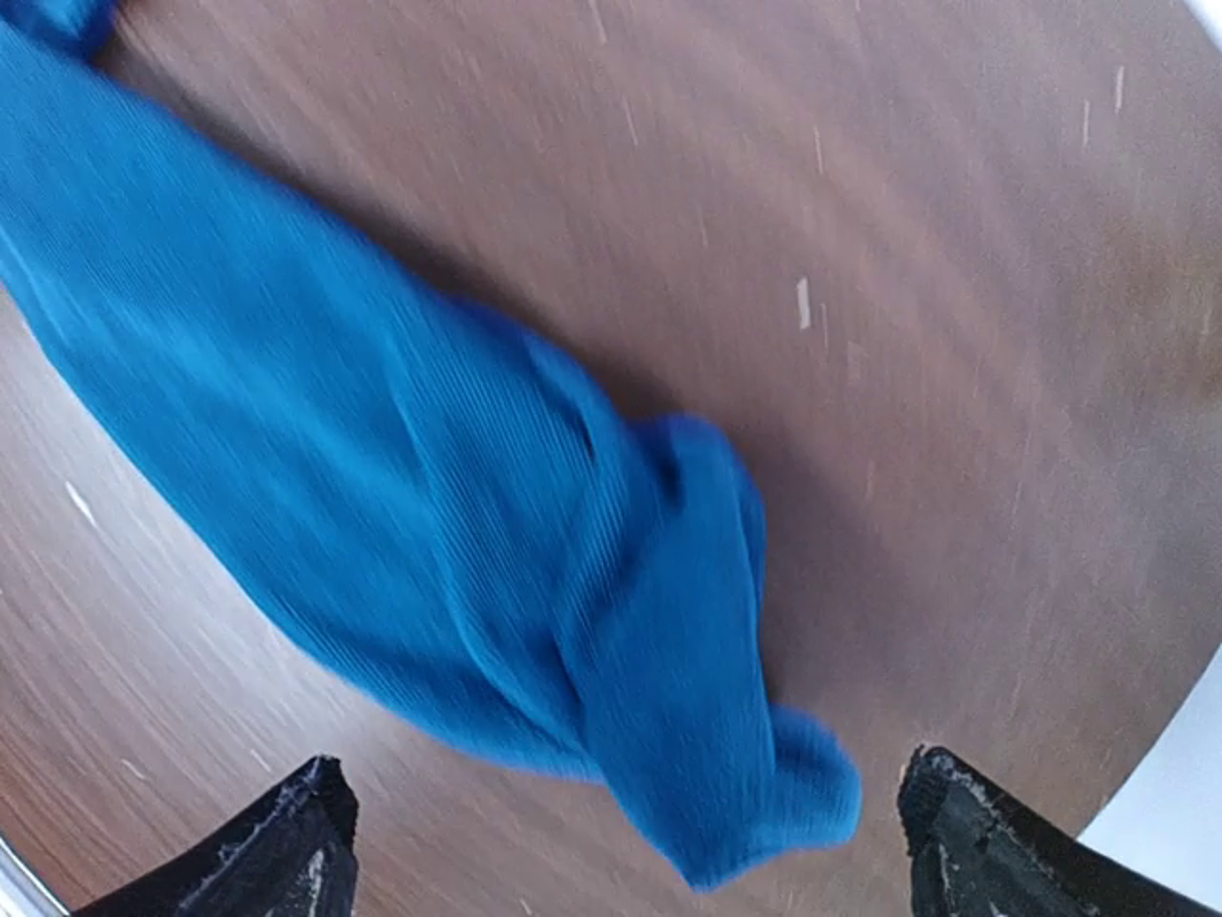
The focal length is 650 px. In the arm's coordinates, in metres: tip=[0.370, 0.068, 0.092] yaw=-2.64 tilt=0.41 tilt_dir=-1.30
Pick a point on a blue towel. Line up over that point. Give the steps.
Blue towel: at (527, 568)
Spot straight below the gripper: (608, 691)
Offset right in the picture: about -0.018 m
Offset up in the picture: about 0.028 m
Picture right, in the arm's axes = (cos(yaw), sin(yaw)) = (cos(-2.64), sin(-2.64)) = (-0.877, -0.481)
Picture up, in the arm's axes = (-sin(yaw), cos(yaw)) = (0.481, -0.877)
Move = offset right * picture right + offset up * picture up = -0.018 * (-0.877, -0.481) + 0.028 * (0.481, -0.877) = (0.029, -0.016) m
New position = tip + move = (0.370, 0.068) + (0.029, -0.016) = (0.399, 0.052) m
Length of the move = sqrt(0.029^2 + (-0.016)^2) = 0.033 m
Lined up before the move (within 0.02 m)? 0.033 >= 0.02, so no
